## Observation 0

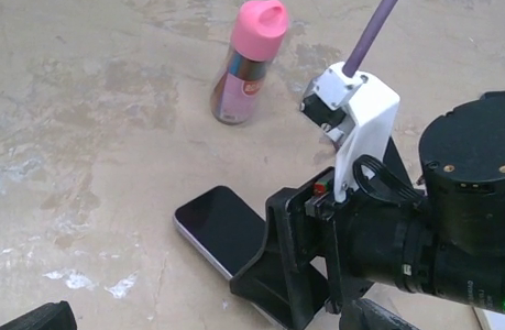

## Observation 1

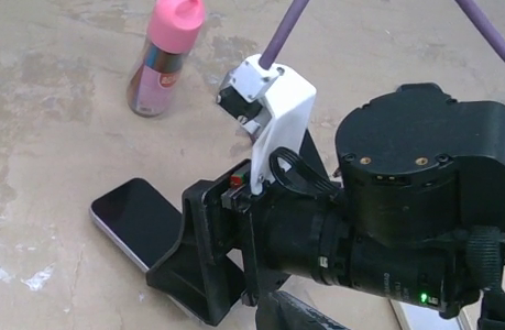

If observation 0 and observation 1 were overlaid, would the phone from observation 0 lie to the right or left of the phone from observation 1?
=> right
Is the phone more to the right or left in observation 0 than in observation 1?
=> right
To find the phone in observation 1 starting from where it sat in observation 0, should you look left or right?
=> left
